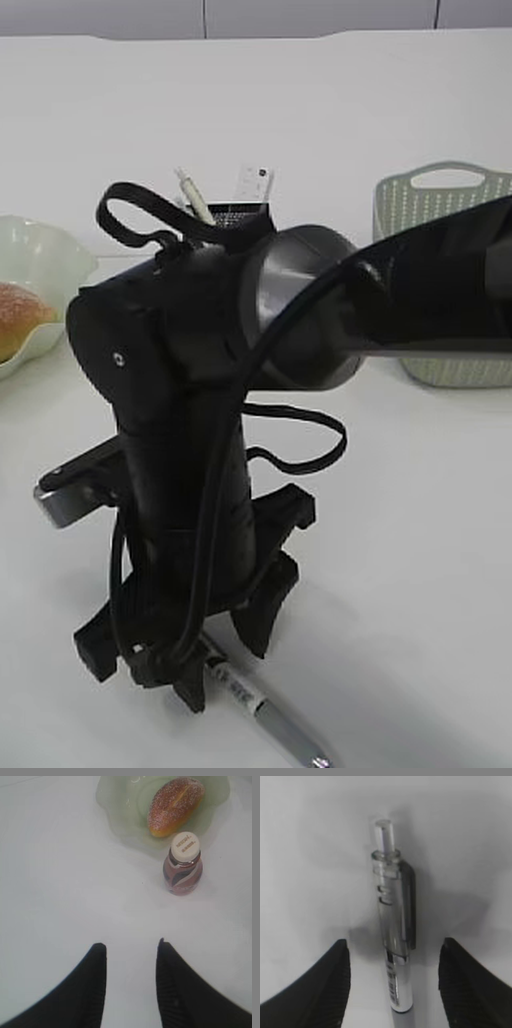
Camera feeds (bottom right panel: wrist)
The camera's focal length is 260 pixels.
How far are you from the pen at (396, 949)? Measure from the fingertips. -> About 10mm from the pen at (396, 949).
